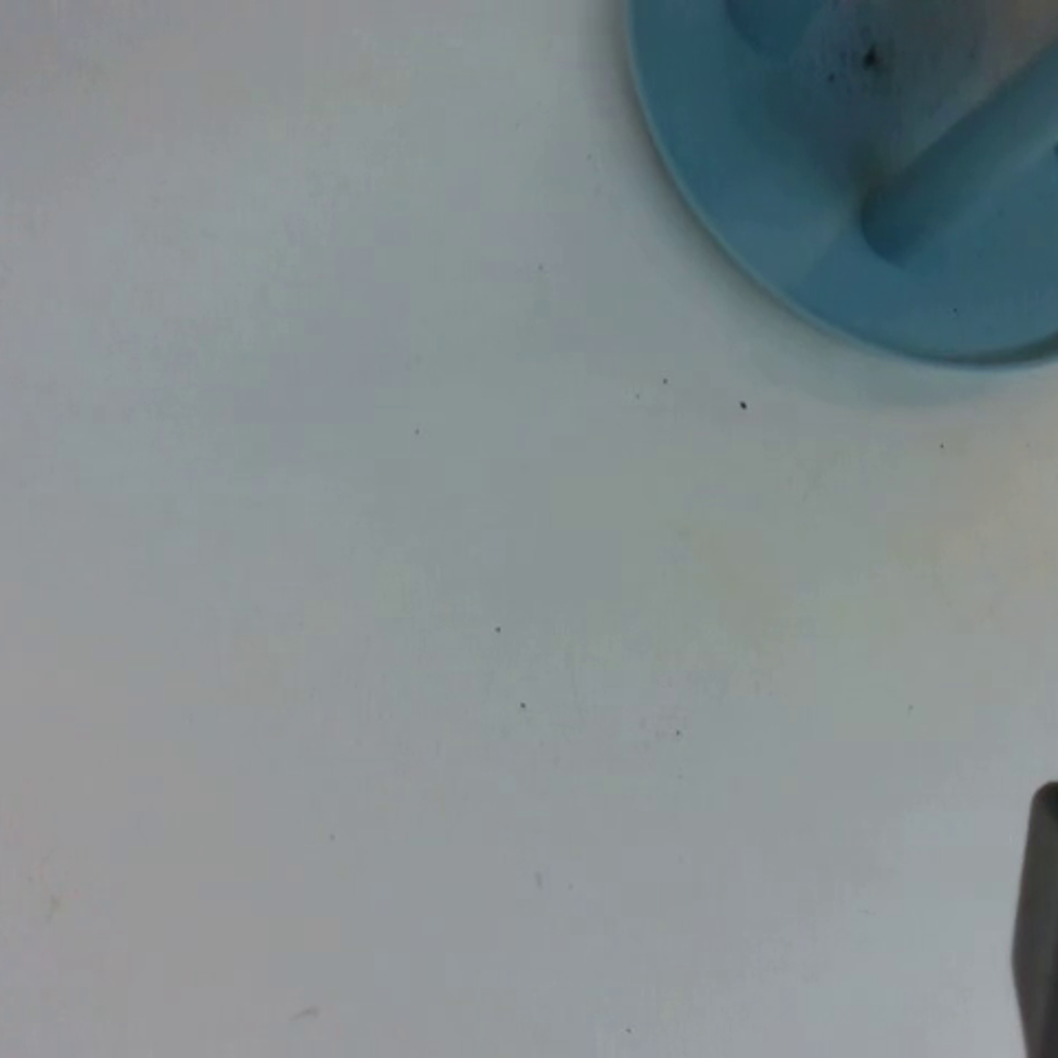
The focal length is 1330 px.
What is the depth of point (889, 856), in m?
0.360
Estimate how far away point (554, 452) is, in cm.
35.5
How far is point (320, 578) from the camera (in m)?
0.331
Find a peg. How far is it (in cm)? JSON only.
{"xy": [1019, 133], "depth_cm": 32.9}
